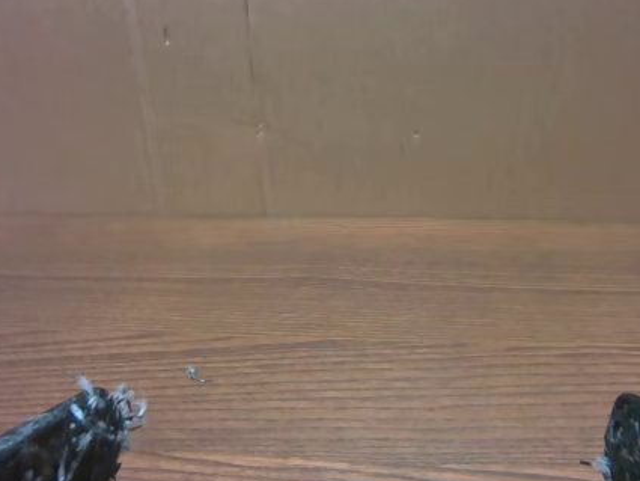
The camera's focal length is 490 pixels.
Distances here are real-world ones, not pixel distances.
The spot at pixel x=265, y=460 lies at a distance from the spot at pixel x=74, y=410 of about 247 millimetres.
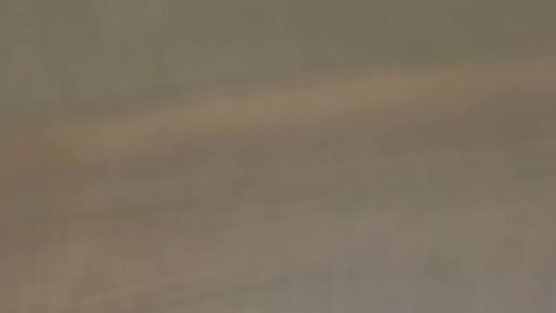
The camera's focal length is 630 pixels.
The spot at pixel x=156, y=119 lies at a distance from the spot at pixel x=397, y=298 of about 338 millimetres.
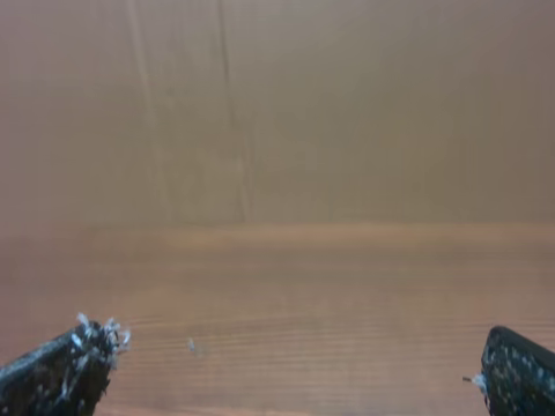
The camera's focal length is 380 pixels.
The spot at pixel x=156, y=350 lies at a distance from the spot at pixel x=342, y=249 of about 280 millimetres.
